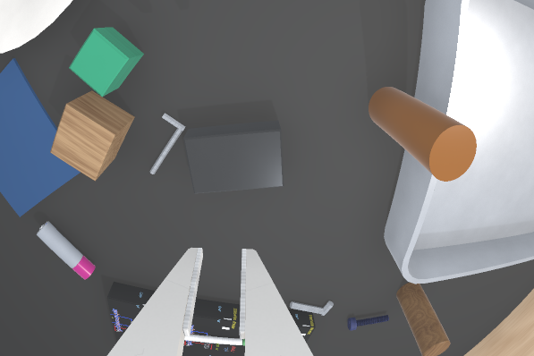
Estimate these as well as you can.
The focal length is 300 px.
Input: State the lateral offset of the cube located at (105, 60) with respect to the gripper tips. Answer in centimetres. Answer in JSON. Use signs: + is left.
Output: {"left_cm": 7.3}
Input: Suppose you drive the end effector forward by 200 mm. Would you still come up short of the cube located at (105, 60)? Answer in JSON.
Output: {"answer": false}
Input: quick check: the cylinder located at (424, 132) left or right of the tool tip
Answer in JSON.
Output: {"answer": "right"}
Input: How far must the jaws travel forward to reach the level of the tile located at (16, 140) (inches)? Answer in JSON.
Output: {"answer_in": 4.3}
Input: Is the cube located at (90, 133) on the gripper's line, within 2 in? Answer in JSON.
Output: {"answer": false}
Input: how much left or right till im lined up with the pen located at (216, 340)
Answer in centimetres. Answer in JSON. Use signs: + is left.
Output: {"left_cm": 2.8}
